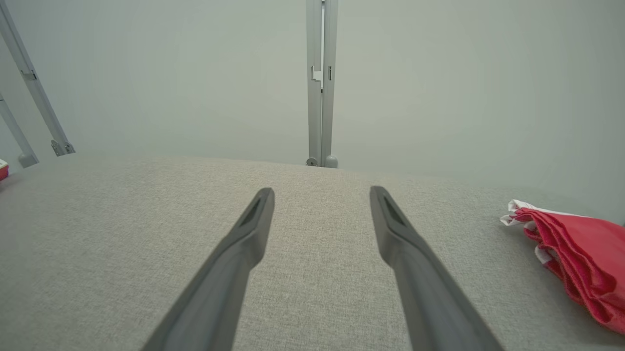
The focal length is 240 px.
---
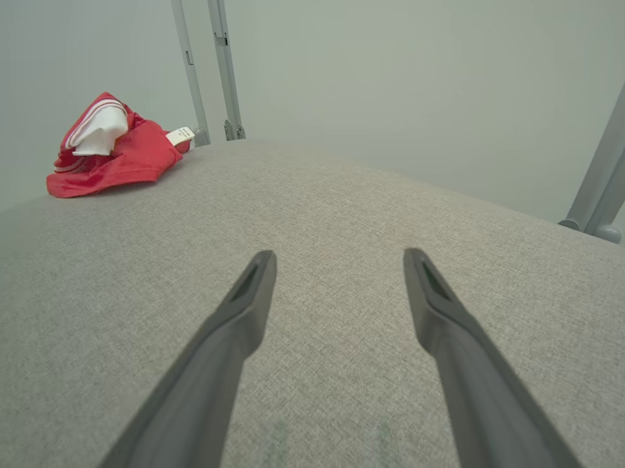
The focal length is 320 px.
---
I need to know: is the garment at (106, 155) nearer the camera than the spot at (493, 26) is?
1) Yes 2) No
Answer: 1
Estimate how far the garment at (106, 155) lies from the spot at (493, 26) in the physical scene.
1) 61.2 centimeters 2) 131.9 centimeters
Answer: 1
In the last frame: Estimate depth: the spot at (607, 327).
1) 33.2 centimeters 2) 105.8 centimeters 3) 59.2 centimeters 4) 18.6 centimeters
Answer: 4
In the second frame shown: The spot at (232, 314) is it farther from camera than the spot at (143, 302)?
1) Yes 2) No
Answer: 2
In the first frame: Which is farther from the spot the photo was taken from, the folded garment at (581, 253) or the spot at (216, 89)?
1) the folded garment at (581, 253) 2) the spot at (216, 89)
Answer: 2
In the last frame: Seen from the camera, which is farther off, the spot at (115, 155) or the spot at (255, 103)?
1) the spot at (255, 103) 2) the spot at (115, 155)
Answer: 1
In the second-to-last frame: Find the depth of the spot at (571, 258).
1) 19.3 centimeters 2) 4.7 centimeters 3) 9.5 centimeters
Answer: 1
